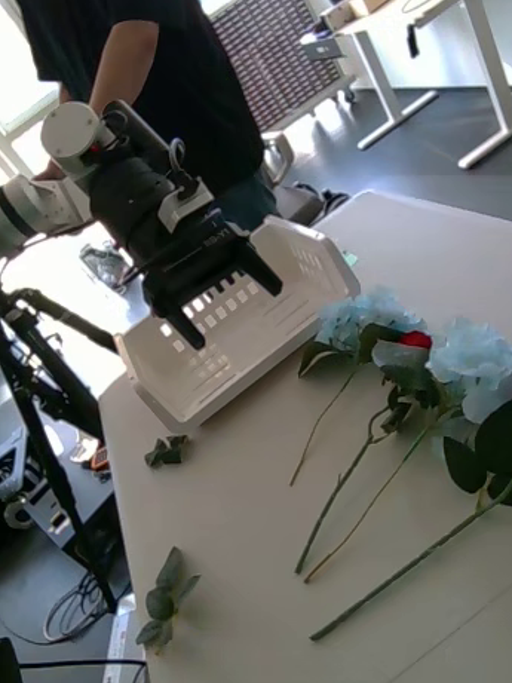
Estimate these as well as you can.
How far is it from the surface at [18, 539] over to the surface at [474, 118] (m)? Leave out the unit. 3.08
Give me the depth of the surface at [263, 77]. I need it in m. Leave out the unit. 4.44
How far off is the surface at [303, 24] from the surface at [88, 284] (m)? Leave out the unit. 2.48
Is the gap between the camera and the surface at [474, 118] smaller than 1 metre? Nope.
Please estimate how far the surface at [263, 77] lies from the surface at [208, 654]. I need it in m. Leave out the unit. 4.49
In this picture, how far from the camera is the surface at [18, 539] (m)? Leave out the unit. 2.49
